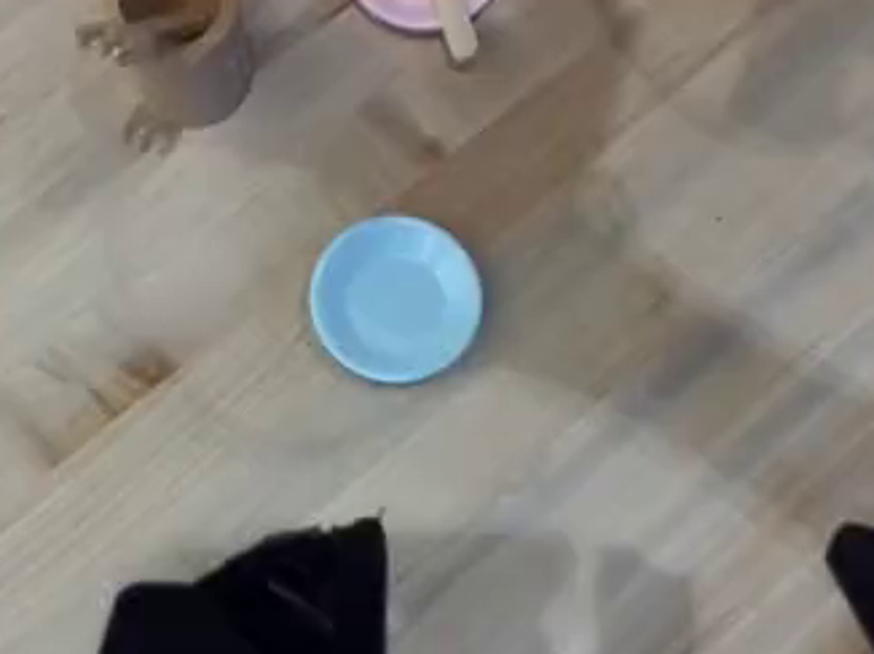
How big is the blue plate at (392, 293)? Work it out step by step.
Actual span ≈ 7.8 cm
Edge pixels: (312, 298), (481, 298)
Span in the image = 481 − 312 = 169 px
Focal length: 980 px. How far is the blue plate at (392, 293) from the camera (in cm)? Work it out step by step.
Depth = focal length × actual span ÷ span in the image = 980 × 7.8 ÷ 169 = 45.2 cm
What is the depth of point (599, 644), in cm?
44.3
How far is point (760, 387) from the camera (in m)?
0.46
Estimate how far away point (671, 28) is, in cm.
48.6
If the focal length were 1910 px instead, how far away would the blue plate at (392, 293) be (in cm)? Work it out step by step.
Depth = focal length × actual span ÷ span in the image = 1910 × 7.8 ÷ 169 = 88.2 cm
